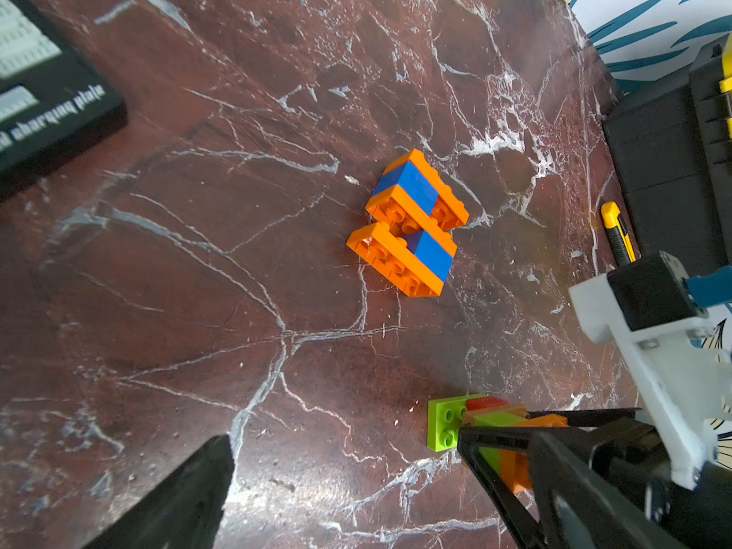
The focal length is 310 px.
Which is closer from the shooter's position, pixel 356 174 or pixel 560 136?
pixel 356 174

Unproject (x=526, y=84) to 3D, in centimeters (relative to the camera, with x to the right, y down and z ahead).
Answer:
(18.8, -20.7, 34.9)

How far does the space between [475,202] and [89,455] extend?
11.57 inches

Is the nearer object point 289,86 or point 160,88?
point 160,88

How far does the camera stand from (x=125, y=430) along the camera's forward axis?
0.14 meters

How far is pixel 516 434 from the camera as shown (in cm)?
16.2

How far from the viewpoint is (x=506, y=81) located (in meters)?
0.33

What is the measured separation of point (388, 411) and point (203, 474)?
14.7 cm

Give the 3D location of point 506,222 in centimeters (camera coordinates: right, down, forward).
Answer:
(14.3, -5.0, 30.6)

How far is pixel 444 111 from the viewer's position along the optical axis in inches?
10.50

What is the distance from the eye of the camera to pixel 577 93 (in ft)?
1.40

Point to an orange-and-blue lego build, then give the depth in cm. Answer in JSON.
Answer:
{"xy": [408, 232], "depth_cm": 21.2}

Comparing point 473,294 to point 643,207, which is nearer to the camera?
point 473,294

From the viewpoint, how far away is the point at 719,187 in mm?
394

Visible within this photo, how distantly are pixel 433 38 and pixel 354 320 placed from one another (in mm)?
241

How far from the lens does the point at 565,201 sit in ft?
1.25

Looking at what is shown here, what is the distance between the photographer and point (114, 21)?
0.15 m

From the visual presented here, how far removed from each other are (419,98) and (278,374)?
22.4 centimetres
